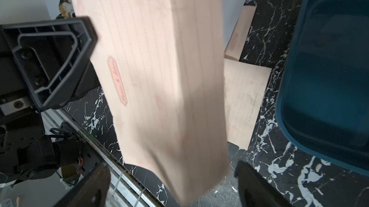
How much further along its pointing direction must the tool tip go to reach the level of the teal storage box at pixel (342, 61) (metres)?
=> 0.159
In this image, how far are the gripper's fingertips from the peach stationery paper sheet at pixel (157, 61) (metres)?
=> 0.063
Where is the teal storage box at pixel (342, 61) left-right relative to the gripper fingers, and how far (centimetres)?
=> right by 25.1
